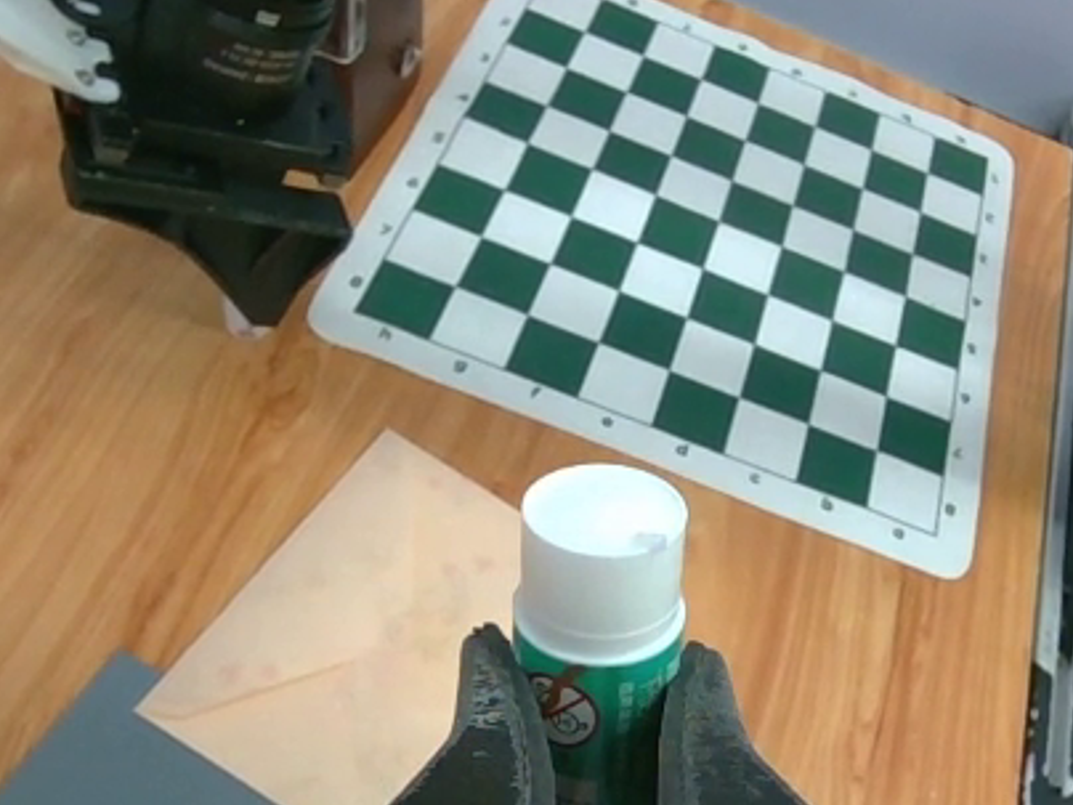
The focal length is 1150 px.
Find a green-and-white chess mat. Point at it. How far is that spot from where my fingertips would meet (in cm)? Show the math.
Where the fingertips would meet: at (615, 663), depth ≈ 14.9 cm
Green-and-white chess mat: at (702, 253), depth ≈ 61.4 cm
Ahead = object depth − fingertip depth = 61.4 − 14.9 = 46.5 cm
Right of the fingertips ≈ 4.2 cm
Down from the fingertips ≈ -16.4 cm
Straight-line distance = √(ahead² + right² + down²) = √(46.5² + 4.2² + (-16.4)²) = 49.5 cm
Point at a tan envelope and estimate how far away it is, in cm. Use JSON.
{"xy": [343, 652], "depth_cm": 45.1}
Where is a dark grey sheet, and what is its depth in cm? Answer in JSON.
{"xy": [96, 803], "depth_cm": 40.1}
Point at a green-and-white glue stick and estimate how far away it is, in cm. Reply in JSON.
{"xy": [606, 638], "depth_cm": 12.1}
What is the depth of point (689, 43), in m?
0.70
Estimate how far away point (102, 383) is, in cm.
48.5
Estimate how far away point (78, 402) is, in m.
0.48
